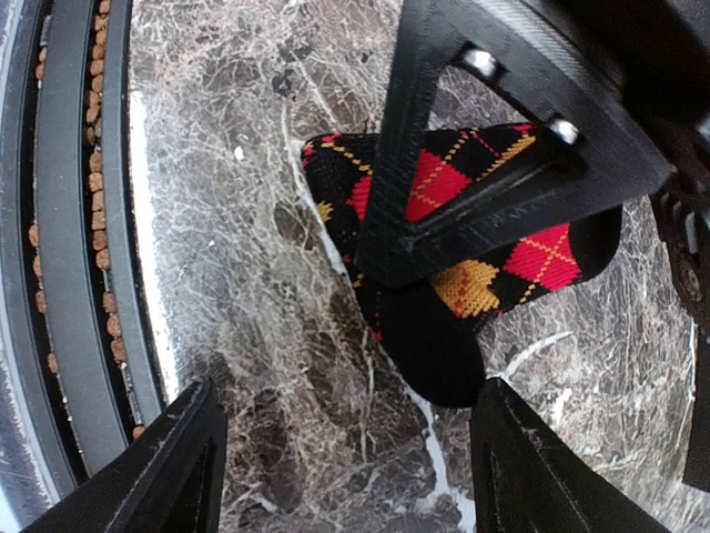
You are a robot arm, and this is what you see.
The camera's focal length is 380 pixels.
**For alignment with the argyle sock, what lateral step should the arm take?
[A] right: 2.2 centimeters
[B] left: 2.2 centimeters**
A

